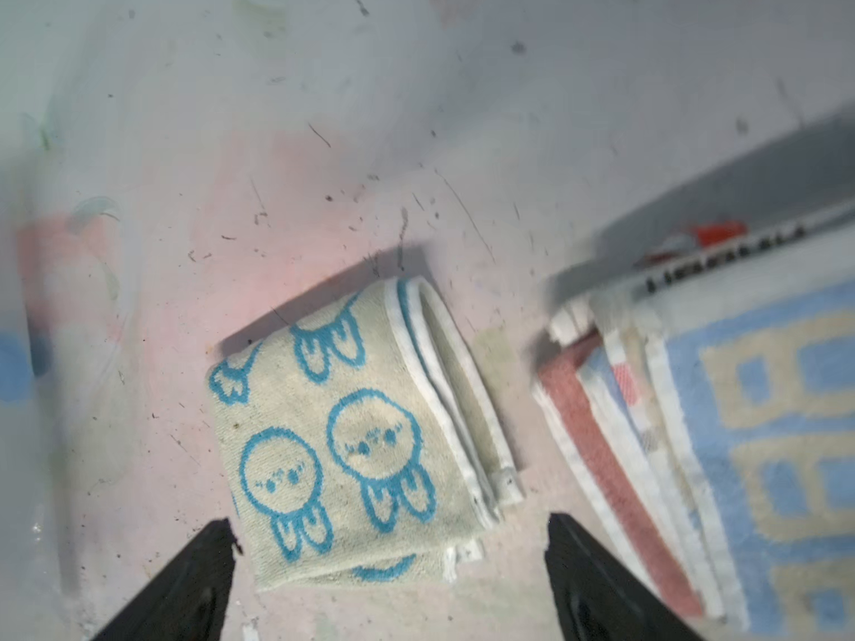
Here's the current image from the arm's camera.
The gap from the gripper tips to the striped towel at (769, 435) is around 14.6 cm.
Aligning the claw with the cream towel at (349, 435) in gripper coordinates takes 1.7 cm left and 4.8 cm down.
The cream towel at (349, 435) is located 9.9 cm from the end effector's fingertips.
